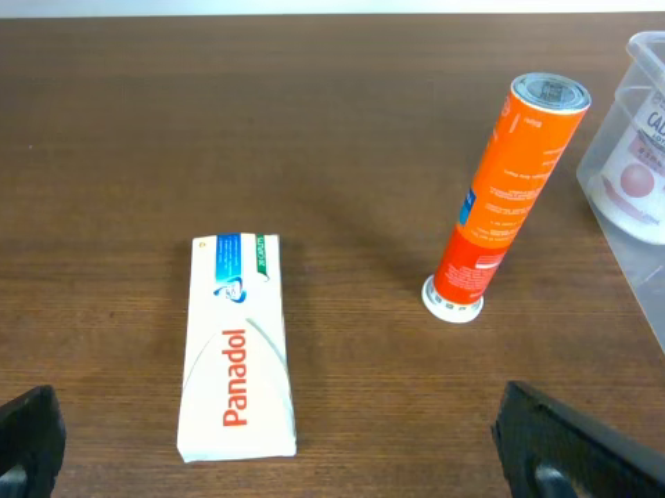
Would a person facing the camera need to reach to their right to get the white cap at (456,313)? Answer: No
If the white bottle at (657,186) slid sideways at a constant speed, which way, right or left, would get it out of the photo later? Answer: Left
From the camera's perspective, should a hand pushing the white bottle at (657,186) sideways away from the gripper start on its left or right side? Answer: Left
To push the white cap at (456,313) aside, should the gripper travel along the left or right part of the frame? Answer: Right
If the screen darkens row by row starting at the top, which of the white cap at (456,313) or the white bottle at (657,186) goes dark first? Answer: The white bottle
